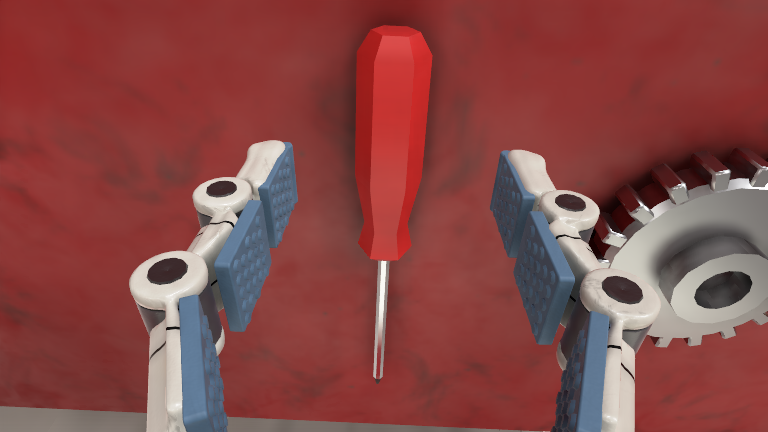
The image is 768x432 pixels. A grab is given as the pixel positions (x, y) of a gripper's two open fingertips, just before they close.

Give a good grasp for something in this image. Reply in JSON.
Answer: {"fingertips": [[331, 144], [447, 149]]}

